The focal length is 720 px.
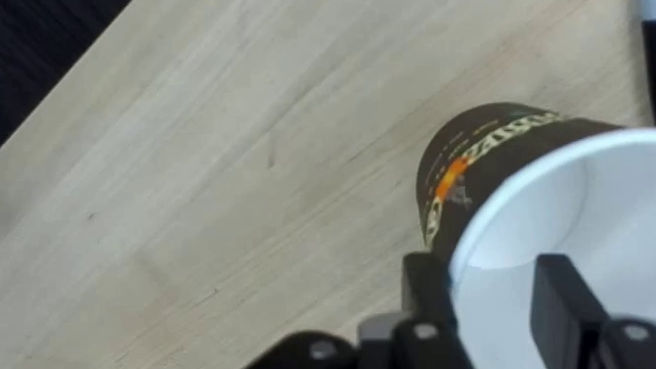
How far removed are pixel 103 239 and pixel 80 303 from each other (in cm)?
3.4

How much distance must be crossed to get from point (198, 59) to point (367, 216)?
0.087 metres

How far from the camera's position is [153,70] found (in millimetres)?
277

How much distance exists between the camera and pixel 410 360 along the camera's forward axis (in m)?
0.115

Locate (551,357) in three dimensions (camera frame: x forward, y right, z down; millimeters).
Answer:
(157, 50, 39)

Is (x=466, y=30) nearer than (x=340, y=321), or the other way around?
(x=466, y=30)

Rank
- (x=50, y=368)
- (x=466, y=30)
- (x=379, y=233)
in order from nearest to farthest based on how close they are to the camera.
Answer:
(x=466, y=30)
(x=379, y=233)
(x=50, y=368)

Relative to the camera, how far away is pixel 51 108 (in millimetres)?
288

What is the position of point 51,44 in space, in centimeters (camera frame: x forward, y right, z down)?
(121.4, -45.2, -22.7)

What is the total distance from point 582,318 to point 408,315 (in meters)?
0.034

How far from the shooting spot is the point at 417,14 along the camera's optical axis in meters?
0.257

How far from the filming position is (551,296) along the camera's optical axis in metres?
0.154

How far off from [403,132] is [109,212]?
125mm

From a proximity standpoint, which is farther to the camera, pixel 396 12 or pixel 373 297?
pixel 373 297

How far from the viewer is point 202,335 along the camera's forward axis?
310mm

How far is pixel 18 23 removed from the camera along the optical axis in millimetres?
1211

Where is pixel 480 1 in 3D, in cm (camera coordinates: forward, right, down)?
(25.2, 5.3, -6.4)

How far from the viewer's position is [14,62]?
4.043 feet

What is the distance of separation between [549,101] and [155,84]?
147mm

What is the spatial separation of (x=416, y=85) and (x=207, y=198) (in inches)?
3.72

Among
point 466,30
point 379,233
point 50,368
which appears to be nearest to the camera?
point 466,30

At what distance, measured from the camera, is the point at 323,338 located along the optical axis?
0.400ft
